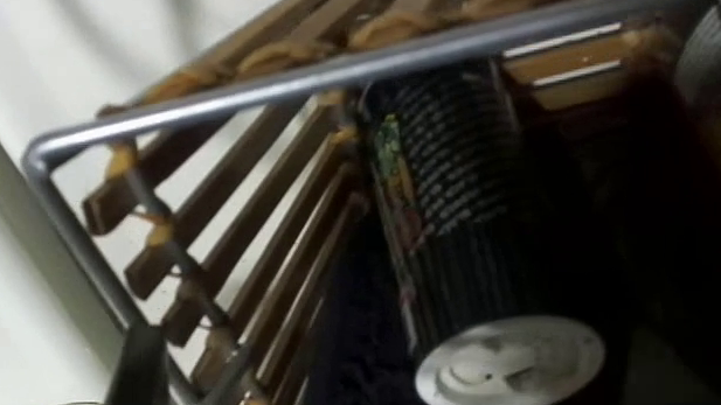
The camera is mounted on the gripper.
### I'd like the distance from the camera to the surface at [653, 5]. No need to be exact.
126 millimeters.

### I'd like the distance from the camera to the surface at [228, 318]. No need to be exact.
187 millimeters.

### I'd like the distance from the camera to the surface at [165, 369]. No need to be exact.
139 millimeters.

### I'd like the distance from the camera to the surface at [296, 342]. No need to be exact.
224 millimeters.

